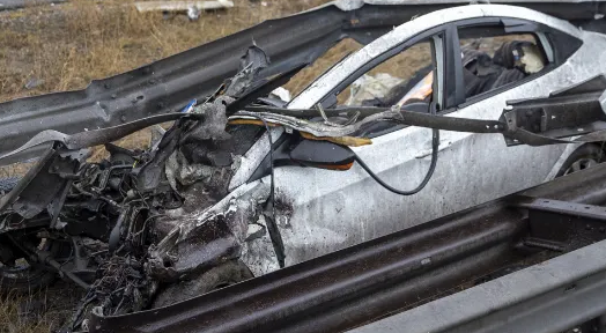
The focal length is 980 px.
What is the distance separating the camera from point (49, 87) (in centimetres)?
944

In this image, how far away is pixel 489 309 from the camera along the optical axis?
395 centimetres

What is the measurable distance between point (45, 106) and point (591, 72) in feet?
12.6

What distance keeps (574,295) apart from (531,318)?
295 millimetres

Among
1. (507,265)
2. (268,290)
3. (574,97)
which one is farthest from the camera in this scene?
(574,97)

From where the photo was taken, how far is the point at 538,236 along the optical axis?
571cm

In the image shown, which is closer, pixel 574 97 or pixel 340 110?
pixel 340 110

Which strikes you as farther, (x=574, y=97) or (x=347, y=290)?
(x=574, y=97)

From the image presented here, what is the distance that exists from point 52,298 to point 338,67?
2.31 m

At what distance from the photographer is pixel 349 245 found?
5584 millimetres

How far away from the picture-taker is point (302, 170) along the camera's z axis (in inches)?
210

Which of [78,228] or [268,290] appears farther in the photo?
[78,228]

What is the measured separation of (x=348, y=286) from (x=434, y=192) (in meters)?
1.31

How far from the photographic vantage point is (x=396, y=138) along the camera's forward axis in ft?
19.1

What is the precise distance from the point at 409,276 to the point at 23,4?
8.10 m

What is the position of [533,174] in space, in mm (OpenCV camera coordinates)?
(1578, 51, 6699)

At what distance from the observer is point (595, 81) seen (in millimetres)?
6977

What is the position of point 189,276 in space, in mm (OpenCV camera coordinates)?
(-567, 550, 4877)

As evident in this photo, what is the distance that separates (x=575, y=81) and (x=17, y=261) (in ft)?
13.2

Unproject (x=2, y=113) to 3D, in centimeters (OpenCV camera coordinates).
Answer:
(-196, -34, 637)

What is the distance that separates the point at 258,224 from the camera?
5.16 m

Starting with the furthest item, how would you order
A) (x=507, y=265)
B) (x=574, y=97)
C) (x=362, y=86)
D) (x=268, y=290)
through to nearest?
(x=362, y=86), (x=574, y=97), (x=507, y=265), (x=268, y=290)

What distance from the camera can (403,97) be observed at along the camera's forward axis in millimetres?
7512
